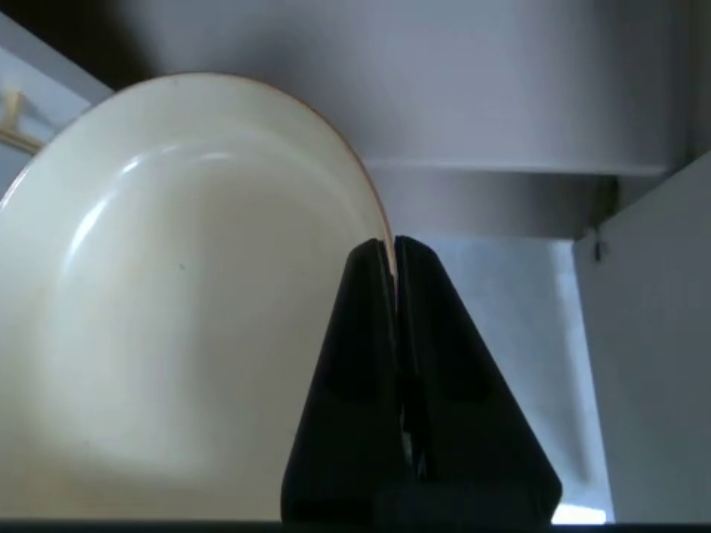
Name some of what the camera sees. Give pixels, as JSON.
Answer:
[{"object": "shallow bowl", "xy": [165, 282]}]

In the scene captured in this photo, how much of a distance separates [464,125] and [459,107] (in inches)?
0.60

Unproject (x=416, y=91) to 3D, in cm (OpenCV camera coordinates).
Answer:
(5.1, -14.6, 40.2)

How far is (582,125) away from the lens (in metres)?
0.38

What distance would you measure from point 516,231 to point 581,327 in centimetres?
21.5

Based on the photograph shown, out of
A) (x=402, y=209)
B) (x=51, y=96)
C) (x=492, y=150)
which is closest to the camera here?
(x=51, y=96)

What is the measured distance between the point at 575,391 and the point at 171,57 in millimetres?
709

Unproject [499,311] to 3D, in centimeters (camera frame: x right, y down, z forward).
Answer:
(23.5, 7.4, 79.0)

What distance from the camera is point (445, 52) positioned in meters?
0.40

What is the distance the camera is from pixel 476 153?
39.3cm

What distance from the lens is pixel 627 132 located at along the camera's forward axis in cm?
37.2

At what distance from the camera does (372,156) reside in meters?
0.41

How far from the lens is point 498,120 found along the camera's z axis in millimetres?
390

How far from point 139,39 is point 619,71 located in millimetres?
414

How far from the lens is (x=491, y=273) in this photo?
801 mm

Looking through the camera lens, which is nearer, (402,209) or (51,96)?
(51,96)

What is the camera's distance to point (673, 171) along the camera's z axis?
371 mm

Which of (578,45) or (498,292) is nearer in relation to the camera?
(578,45)
